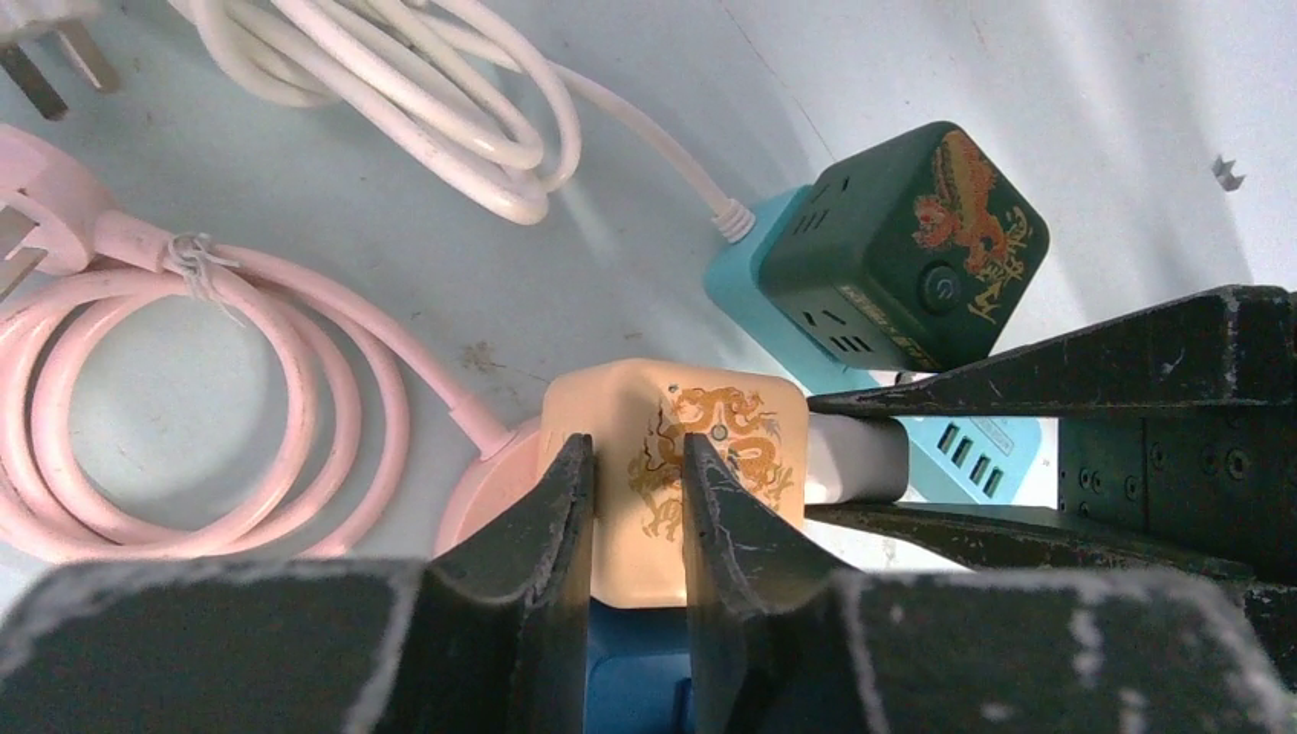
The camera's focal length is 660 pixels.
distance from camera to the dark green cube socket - 17.6 centimetres
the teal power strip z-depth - 26.4 centimetres
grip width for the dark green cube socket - 7.3 centimetres
